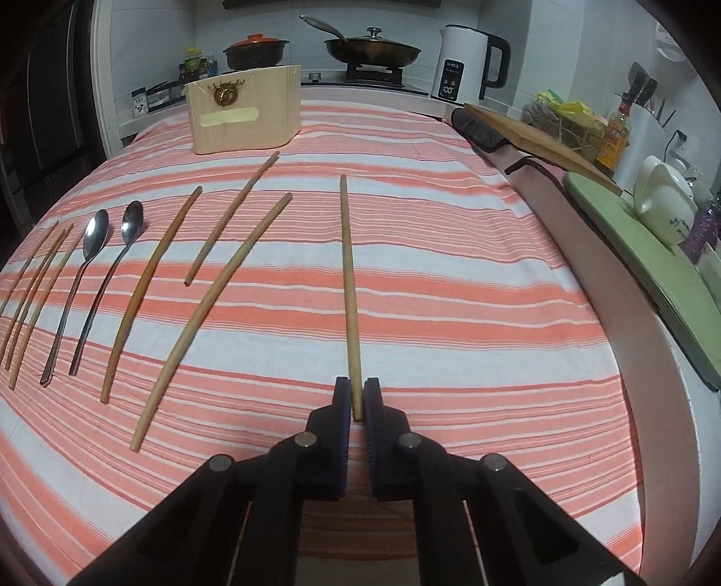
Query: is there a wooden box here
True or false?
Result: True.
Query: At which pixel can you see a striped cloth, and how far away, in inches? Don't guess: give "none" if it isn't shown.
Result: (450, 316), 6.3 in
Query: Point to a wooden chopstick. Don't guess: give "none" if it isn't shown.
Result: (349, 288)
